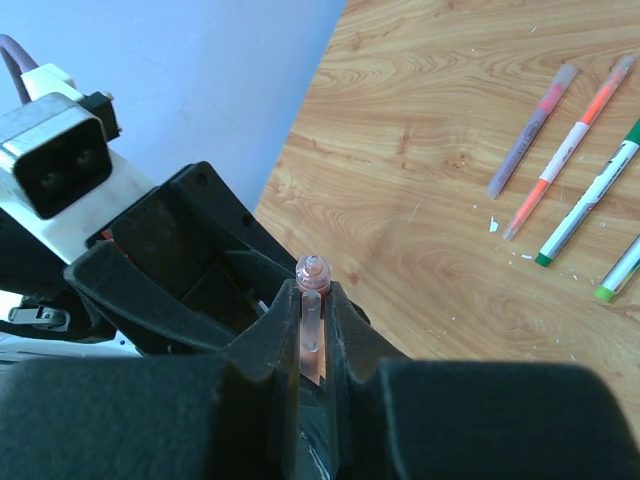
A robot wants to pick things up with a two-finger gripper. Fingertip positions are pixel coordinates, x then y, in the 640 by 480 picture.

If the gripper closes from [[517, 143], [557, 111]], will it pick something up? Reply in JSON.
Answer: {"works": false, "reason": "too_narrow"}

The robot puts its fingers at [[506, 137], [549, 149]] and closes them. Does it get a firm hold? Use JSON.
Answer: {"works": true}

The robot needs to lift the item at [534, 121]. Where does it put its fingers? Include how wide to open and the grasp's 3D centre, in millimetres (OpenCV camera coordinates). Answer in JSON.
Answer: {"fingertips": [[516, 132], [547, 139]], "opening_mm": 31, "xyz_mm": [180, -86, 324]}

